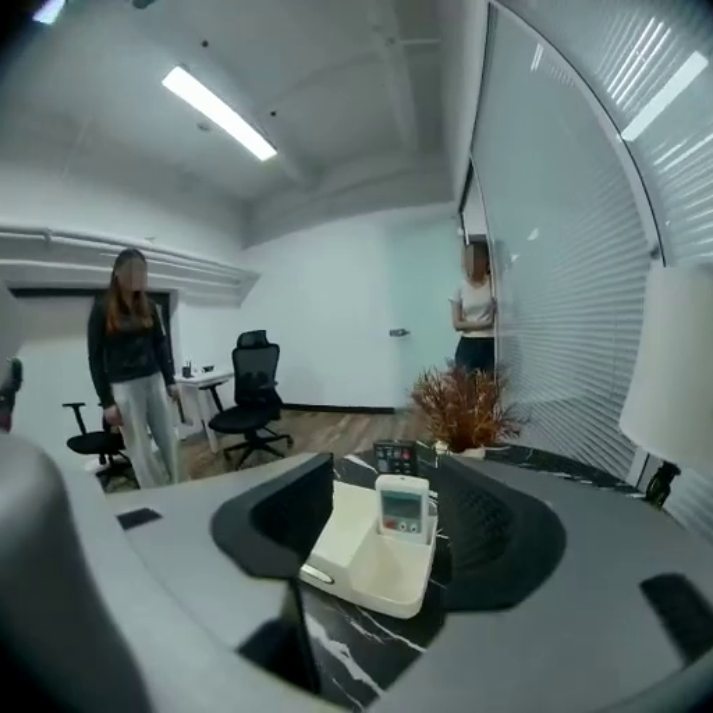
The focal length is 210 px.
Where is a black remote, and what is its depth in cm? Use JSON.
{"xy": [393, 456], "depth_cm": 22.4}
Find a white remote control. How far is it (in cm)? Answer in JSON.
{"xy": [403, 508], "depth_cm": 20.4}
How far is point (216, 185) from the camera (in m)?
2.099
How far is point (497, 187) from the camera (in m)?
0.899
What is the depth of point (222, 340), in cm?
264.6
